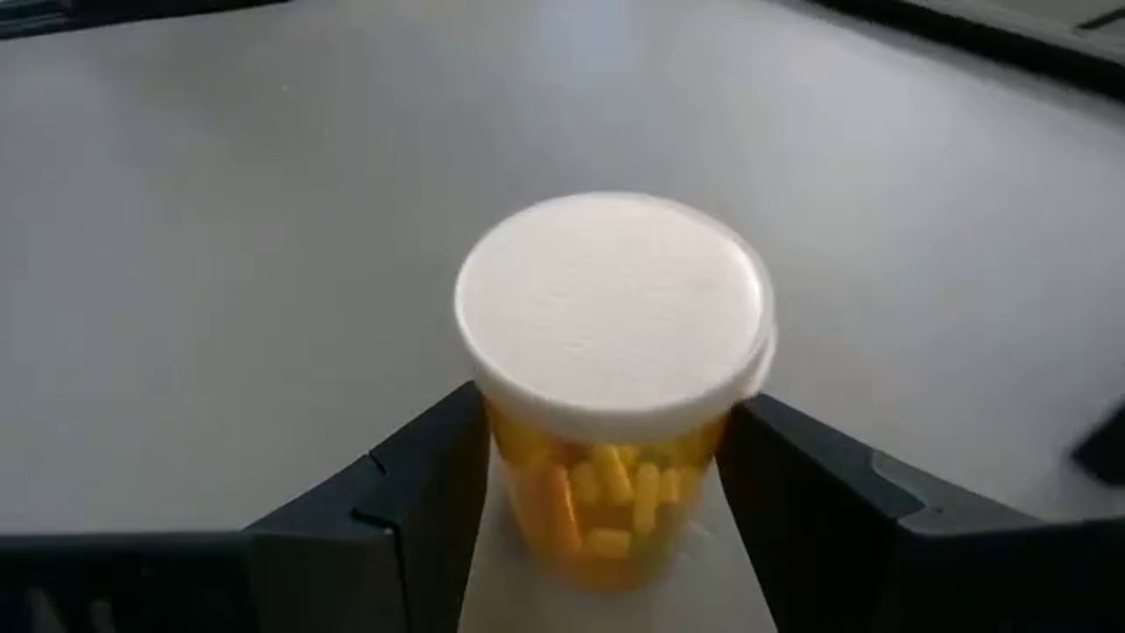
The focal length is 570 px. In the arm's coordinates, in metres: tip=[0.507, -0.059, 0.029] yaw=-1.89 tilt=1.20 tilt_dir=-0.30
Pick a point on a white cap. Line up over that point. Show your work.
White cap: at (616, 298)
Where the gripper would land: (615, 412)
Gap right in the picture ≈ -0.001 m
Gap up in the picture ≈ -0.011 m (measured in the arm's xy plane; from this camera angle, the point appears above the landing spot)
Picture right, in the arm's axes = (cos(yaw), sin(yaw)) = (cos(-1.89), sin(-1.89)) = (-0.314, -0.949)
Picture up, in the arm's axes = (-sin(yaw), cos(yaw)) = (0.949, -0.314)
Move = gap right · picture right + gap up · picture up = -0.001 · (-0.314, -0.949) + (-0.011) · (0.949, -0.314) = (-0.010, 0.004) m
Target = tip + move = (0.507, -0.059) + (-0.010, 0.004) = (0.497, -0.055) m
Distance to move = √((-0.010)² + 0.004²) = 0.011 m
Already lined up (within 0.02 m)? 0.011 < 0.02, so yes
